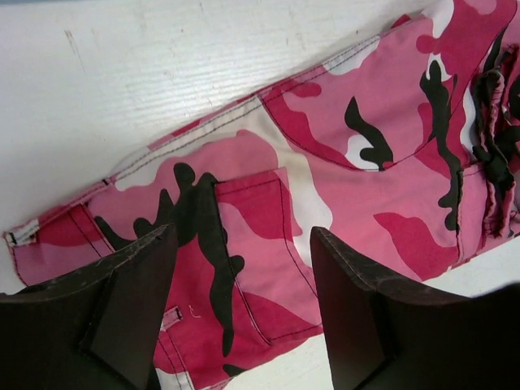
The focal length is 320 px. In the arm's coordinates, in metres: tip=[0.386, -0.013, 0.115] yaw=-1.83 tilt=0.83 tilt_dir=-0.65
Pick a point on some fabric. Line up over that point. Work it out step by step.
Fabric: pixel (354, 146)
Where the gripper would land: (205, 209)
Gap right in the picture ≈ 0.119 m
Gap up in the picture ≈ 0.042 m
Picture right, in the arm's axes = (cos(yaw), sin(yaw)) = (cos(-1.83), sin(-1.83)) = (-0.256, -0.967)
Picture up, in the arm's axes = (-sin(yaw), cos(yaw)) = (0.967, -0.256)
Move = gap right × picture right + gap up × picture up = 0.119 × (-0.256, -0.967) + 0.042 × (0.967, -0.256) = (0.010, -0.126) m
Goal = tip + move = (0.386, -0.013) + (0.010, -0.126) = (0.396, -0.139) m
Distance to move = √(0.010² + (-0.126)²) = 0.126 m
Lined up already (within 0.02 m)? 0.126 ≥ 0.02, so no
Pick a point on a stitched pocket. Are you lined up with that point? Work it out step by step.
Stitched pocket: pixel (273, 282)
Where the gripper would land: (205, 209)
Gap right in the picture ≈ 0.053 m
Gap up in the picture ≈ -0.063 m
Picture right, in the arm's axes = (cos(yaw), sin(yaw)) = (cos(-1.83), sin(-1.83)) = (-0.256, -0.967)
Picture up, in the arm's axes = (-sin(yaw), cos(yaw)) = (0.967, -0.256)
Move = gap right × picture right + gap up × picture up = 0.053 × (-0.256, -0.967) + (-0.063) × (0.967, -0.256) = (-0.074, -0.035) m
Goal = tip + move = (0.386, -0.013) + (-0.074, -0.035) = (0.312, -0.048) m
Distance to move = √((-0.074)² + (-0.035)²) = 0.082 m
Lined up (within 0.02 m)? 0.082 ≥ 0.02, so no
